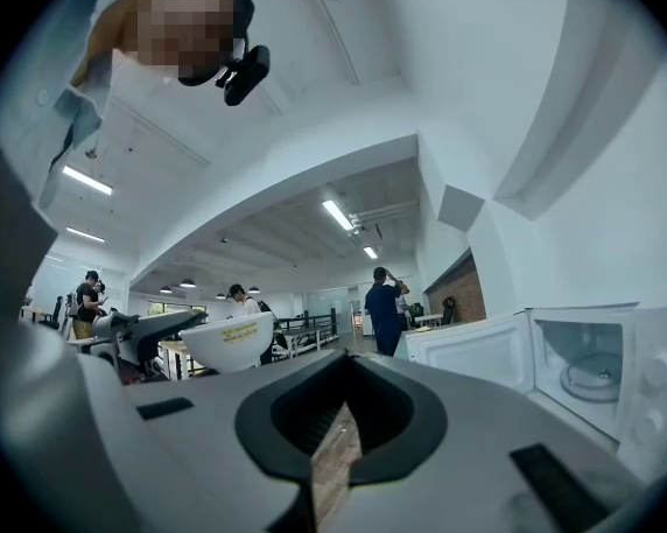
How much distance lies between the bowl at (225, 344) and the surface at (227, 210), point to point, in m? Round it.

1.83 m.

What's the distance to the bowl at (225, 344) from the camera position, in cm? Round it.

13 cm.

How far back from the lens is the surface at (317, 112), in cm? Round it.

131 cm.

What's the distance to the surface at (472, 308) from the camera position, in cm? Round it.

143 cm.

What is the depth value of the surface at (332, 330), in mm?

4577 mm.

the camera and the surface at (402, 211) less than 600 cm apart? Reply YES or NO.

YES.

